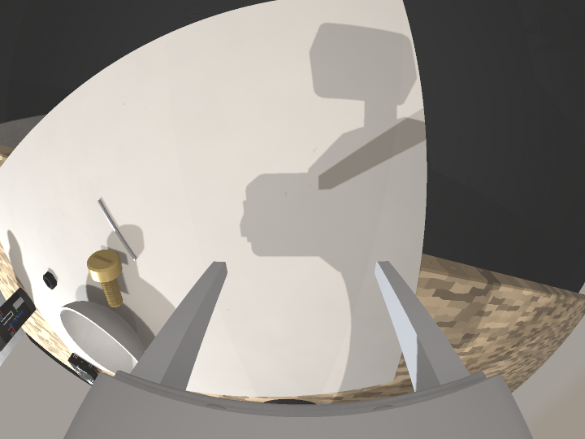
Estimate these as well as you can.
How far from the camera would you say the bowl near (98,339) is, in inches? I'd estimate 7.8 in.
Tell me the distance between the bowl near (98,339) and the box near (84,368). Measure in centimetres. Around 21.4 cm, point to point.
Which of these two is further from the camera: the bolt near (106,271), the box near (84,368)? My answer is the box.
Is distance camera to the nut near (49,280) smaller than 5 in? no
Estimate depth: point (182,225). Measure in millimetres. Somewhere near 146 mm.
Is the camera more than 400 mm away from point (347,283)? no
